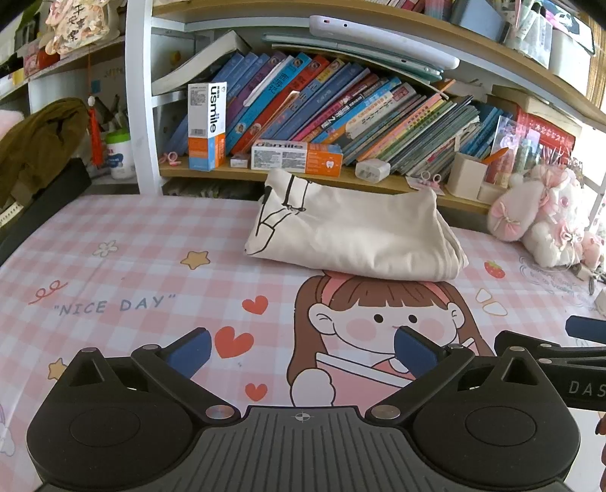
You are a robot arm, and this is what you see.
which is deeper the point at column 285, row 344 or the point at column 532, row 165

point at column 532, row 165

Estimate the distance from the camera to the point at column 267, row 43. I need it in cm.

34.3

what depth is the point at column 514, row 238 at
I need it in cm.

39.1

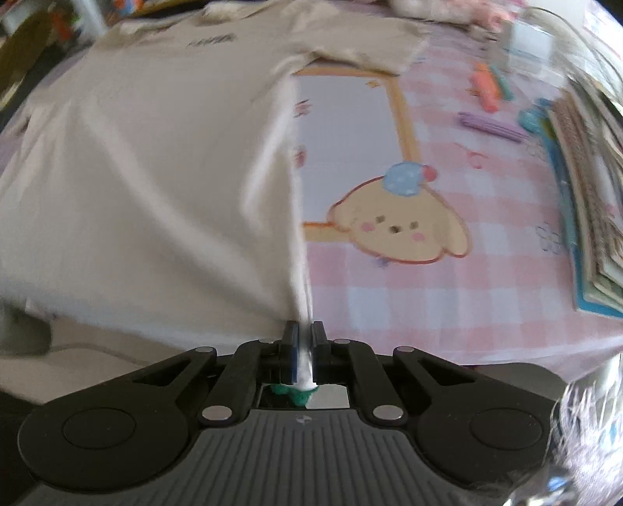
which is deeper the point at column 531, row 220 or the point at column 434, row 121

point at column 434, row 121

Estimate the distance from the camera to the point at column 123, row 436. I need it in cm.

4.3

what depth is the point at column 129, row 66 at
I need it in cm.

32.8

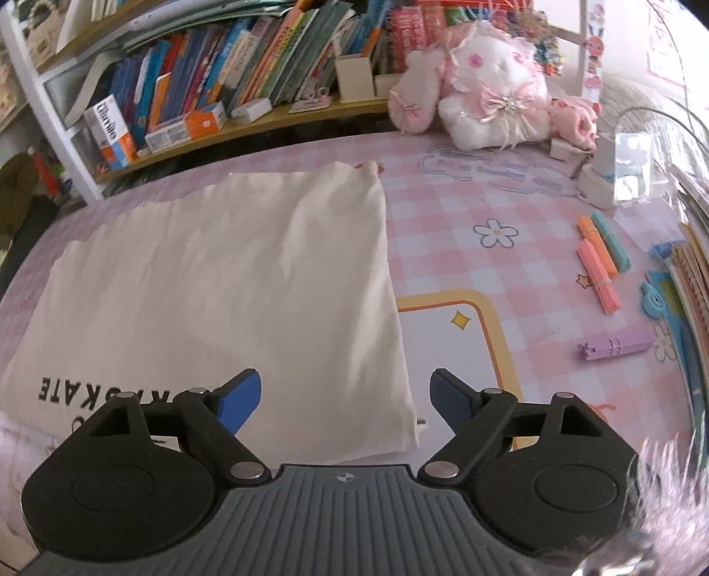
which is deeper the point at column 160, row 487 or the point at column 414, row 161

point at column 414, row 161

Estimate the distance from the camera to the point at column 273, row 197. I need it in cm.

36.0

what depth is the point at column 399, row 208 at
I need it in cm.

32.9

